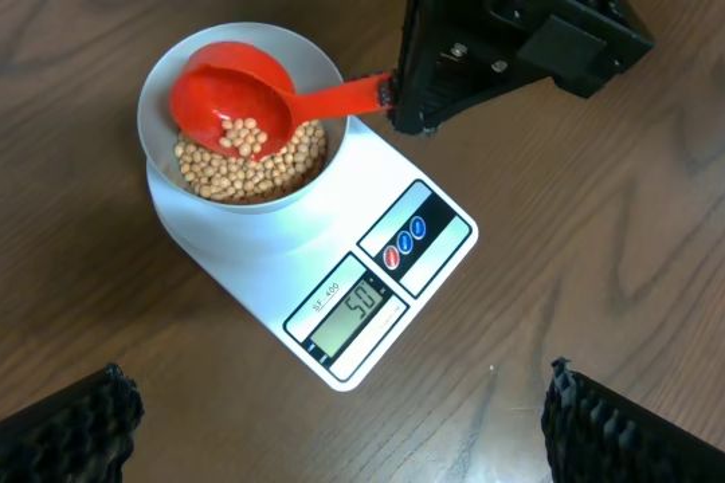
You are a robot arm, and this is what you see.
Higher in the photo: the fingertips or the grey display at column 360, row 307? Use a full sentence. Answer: In the photo, the grey display at column 360, row 307 appears higher than the fingertips.
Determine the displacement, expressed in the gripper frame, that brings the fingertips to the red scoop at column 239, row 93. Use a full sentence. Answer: The gripper-frame move from the fingertips to the red scoop at column 239, row 93 is 5.4cm left, 4.2cm up and 16.9cm forward.
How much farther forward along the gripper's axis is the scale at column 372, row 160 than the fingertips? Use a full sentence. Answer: Projected onto the approach axis, the distance from the fingertips to the scale at column 372, row 160 comes to 23.4cm.
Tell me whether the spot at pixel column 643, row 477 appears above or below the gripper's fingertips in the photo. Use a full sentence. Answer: The spot at pixel column 643, row 477 appears below the gripper's fingertips in the photo.
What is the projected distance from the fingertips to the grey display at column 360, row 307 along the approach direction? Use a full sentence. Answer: The approach depth from the fingertips to the grey display at column 360, row 307 is about 16.9cm.
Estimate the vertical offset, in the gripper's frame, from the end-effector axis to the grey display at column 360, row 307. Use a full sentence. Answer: For the arm to point straight at the grey display at column 360, row 307, its up/down shift in the gripper frame is 9.4cm down.
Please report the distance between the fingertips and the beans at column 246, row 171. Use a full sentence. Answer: The Euclidean distance from the gripper fingertips to the beans at column 246, row 171 is 20.2cm.
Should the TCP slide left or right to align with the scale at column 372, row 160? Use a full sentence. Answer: With the gripper as reference, the scale at column 372, row 160 sits to the right.
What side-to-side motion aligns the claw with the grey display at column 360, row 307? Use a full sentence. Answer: The side-to-side move that centers the gripper on the grey display at column 360, row 307 is 1.2cm right.
